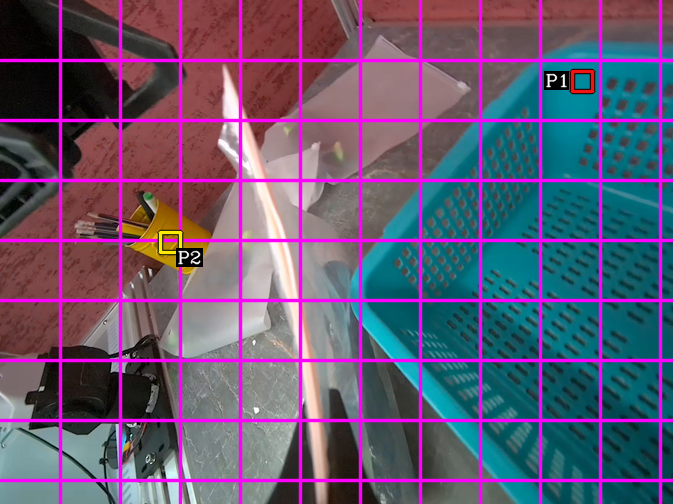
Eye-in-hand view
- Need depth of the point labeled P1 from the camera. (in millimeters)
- Around 229 millimeters.
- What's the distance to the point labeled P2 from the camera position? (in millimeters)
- Around 477 millimeters.
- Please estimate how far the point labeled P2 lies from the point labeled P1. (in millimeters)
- Around 552 millimeters.
